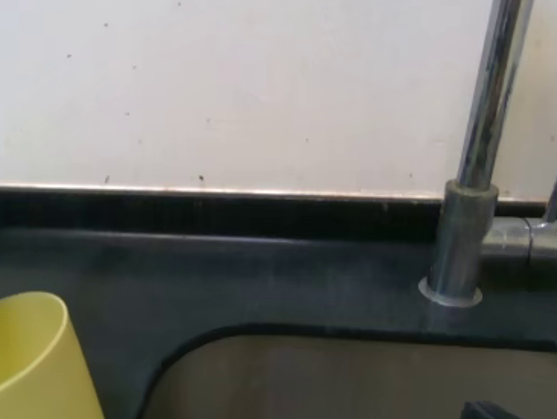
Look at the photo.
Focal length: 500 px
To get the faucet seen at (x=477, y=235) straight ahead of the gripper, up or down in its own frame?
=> down
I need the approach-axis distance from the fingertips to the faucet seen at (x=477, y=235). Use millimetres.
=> around 269 millimetres
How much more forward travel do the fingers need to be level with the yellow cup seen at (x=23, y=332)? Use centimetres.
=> around 14.6 centimetres
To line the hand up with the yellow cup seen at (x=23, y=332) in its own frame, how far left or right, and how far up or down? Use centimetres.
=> 10.9 centimetres left, 10.4 centimetres down
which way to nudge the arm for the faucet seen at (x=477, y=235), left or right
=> right
